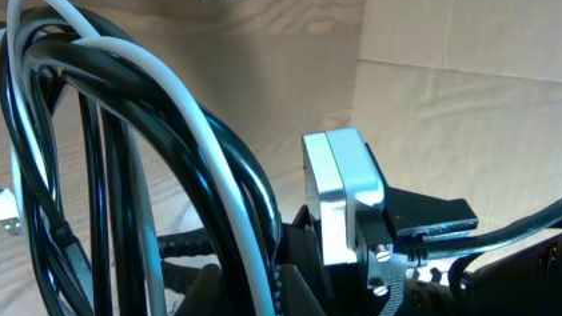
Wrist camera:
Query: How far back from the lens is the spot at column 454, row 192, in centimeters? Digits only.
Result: 91.0
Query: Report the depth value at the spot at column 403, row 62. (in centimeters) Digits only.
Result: 88.2
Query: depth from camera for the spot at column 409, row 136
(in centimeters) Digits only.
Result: 91.9
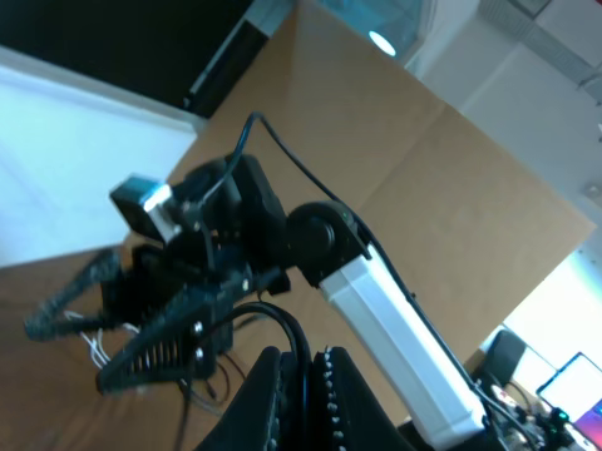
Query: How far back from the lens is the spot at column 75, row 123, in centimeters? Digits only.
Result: 65.7
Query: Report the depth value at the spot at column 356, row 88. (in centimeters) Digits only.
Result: 91.0
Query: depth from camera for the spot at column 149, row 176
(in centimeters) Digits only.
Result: 95.2
